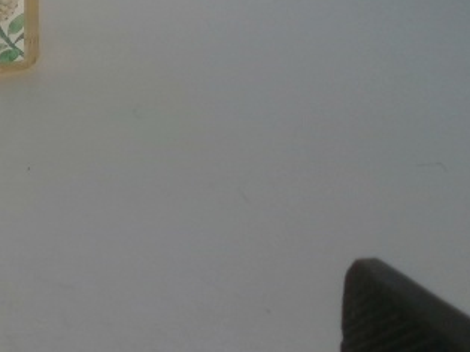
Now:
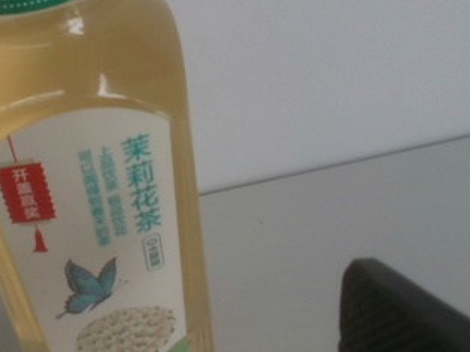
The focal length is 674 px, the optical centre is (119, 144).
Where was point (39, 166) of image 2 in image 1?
out of view
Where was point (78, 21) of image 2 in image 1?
out of view
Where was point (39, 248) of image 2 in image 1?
out of view
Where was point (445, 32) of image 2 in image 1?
out of view
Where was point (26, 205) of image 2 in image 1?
out of view
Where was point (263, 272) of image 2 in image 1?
[73, 23]
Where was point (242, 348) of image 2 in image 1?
[55, 54]
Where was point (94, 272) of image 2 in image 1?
out of view
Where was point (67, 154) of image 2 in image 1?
out of view
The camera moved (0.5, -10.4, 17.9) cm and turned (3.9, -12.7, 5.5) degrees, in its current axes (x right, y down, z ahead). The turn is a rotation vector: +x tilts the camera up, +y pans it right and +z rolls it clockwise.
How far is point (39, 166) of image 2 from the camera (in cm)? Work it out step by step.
Same point in image 1: out of view, so can't triangulate
Depth by eye ≈ 15.2 cm
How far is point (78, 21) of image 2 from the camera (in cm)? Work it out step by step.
Same point in image 1: out of view, so can't triangulate
Depth by eye ≈ 14.6 cm
